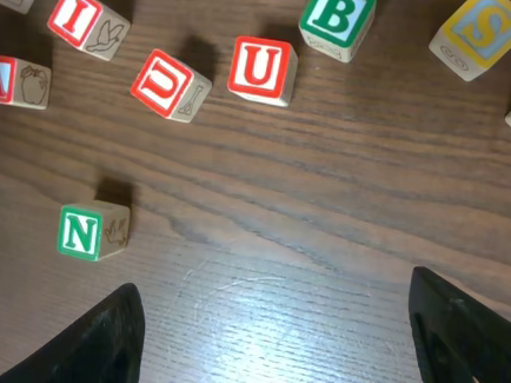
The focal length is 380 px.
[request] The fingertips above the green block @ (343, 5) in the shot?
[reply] No.
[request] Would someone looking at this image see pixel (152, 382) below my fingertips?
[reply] Yes.
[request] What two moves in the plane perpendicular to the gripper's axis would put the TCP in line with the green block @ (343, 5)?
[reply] Go 0.04 meters right and 0.07 meters up.
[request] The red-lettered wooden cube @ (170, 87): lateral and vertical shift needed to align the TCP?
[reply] 0.05 meters left and 0.02 meters up.
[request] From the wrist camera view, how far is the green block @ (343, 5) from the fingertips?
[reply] Around 0.16 meters to the green block @ (343, 5).
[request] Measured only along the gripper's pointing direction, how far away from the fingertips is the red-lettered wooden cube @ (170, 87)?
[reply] About 0.14 meters.
